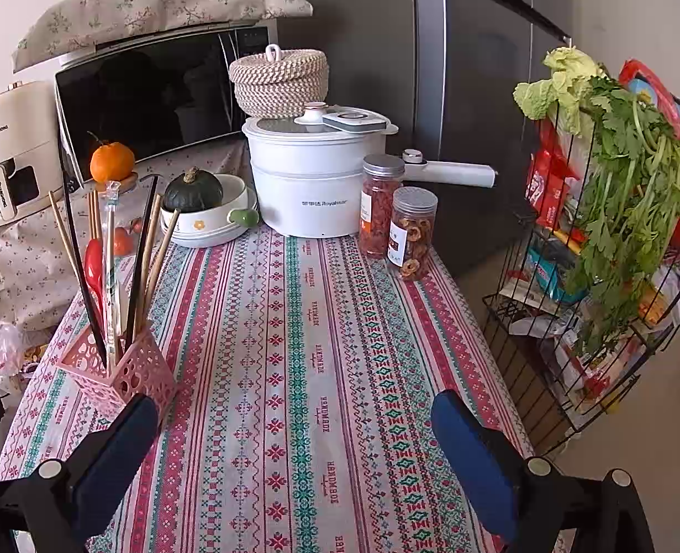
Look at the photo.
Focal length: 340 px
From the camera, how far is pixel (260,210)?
I'd estimate 567 mm.
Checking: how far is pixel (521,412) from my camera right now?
Roughly 514 mm from the viewpoint.
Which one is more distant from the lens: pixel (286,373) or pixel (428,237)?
Pixel (428,237) is further away.
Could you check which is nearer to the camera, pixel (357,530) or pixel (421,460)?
Pixel (357,530), I think.
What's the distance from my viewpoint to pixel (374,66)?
Looks like 642 mm.
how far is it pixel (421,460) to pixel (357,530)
My estimate is 87 mm.
